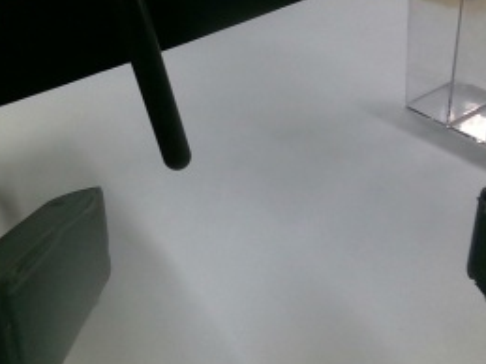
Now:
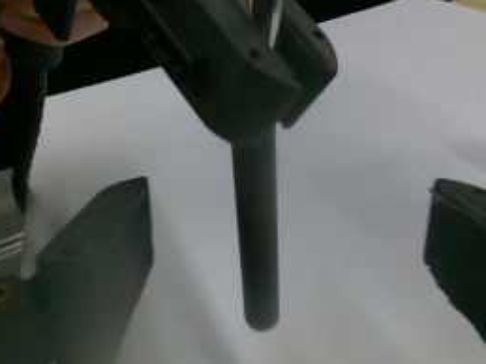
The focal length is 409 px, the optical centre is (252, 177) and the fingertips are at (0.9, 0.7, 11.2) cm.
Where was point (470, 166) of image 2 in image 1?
[381, 121]
